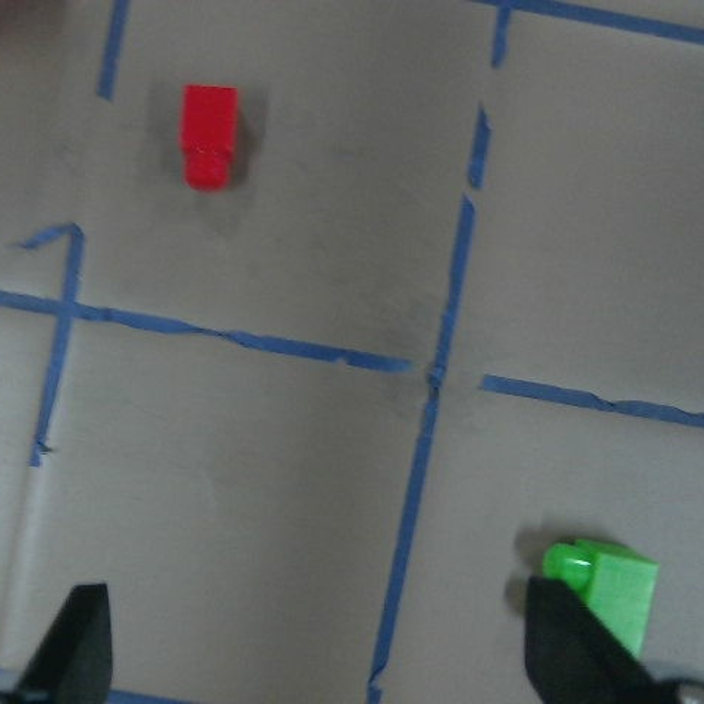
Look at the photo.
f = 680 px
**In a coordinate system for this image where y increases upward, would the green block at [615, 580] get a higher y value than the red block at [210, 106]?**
no

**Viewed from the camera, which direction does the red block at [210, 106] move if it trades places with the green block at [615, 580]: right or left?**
right

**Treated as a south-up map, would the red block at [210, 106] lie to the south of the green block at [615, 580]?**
yes

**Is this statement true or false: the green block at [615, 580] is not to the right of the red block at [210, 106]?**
false

